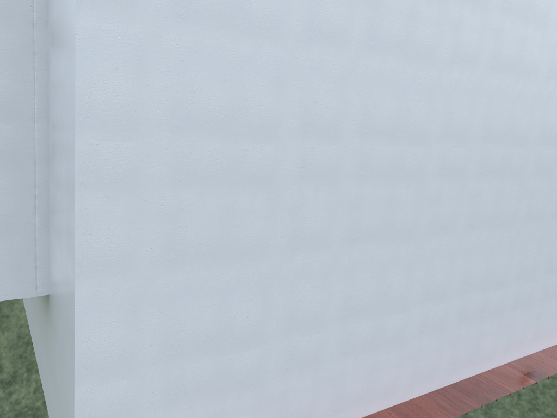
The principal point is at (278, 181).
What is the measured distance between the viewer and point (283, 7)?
1974 mm

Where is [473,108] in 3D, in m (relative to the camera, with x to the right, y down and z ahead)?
(1.10, -0.42, 2.72)

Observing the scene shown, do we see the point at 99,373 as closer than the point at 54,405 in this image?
Yes

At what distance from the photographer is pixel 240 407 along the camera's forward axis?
7.27 ft

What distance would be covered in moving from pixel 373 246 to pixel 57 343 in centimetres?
157

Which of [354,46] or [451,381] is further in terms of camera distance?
[451,381]

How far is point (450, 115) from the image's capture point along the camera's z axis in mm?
2624

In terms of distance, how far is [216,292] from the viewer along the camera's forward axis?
2.04 metres

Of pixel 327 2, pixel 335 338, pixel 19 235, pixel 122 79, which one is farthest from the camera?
pixel 335 338

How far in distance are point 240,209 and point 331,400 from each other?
1217mm

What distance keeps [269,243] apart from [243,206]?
224 millimetres

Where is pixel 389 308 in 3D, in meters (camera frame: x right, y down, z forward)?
(0.61, 0.69, 2.63)

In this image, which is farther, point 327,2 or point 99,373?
point 327,2

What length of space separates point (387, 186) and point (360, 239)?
300 mm

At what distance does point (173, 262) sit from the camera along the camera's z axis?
75.3 inches

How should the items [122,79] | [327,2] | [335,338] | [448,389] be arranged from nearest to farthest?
[122,79] → [327,2] → [335,338] → [448,389]

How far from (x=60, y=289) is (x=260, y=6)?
144cm

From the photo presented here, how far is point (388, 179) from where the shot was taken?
246 cm

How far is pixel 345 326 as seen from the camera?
248 cm

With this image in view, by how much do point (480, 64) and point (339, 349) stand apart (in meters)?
1.73

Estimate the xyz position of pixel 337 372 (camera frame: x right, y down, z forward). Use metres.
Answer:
(0.31, 0.99, 2.51)

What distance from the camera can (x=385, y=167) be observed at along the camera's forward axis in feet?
8.00

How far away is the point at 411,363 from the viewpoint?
2.82 m
